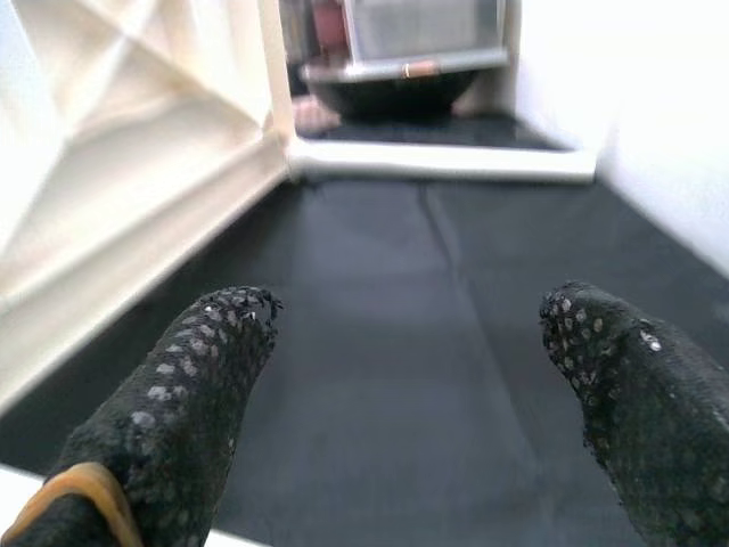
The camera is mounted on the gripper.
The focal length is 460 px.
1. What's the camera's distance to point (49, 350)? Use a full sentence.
The scene depth at point (49, 350) is 11.3 inches.
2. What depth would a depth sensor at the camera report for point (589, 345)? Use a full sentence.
The camera sees point (589, 345) at a depth of 3.3 inches.
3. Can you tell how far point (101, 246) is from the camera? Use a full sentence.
In camera coordinates, point (101, 246) has a depth of 12.7 inches.
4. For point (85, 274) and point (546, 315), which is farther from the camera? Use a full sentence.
In this photo, of point (85, 274) and point (546, 315), the more distant one is point (85, 274).
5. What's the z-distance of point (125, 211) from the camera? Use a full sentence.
In this image, the depth of point (125, 211) is roughly 13.5 inches.
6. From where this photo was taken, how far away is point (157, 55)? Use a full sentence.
The depth of point (157, 55) is 14.0 inches.
